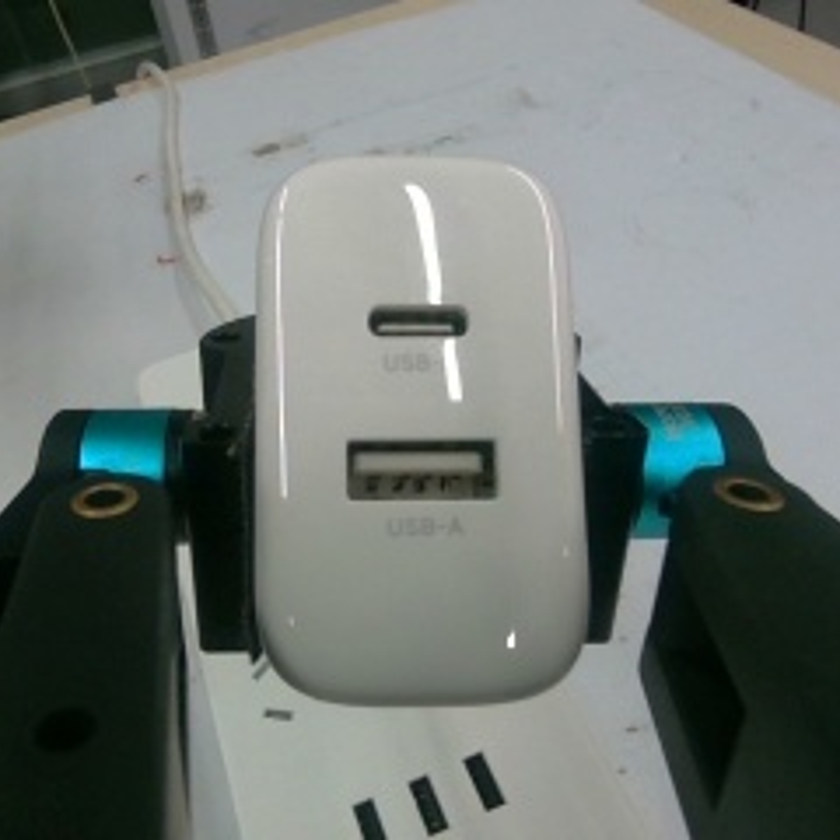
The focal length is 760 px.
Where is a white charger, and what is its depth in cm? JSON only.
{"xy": [421, 568], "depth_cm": 8.1}
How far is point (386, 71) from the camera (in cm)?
50.7
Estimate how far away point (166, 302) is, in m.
0.37
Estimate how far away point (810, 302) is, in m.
0.30
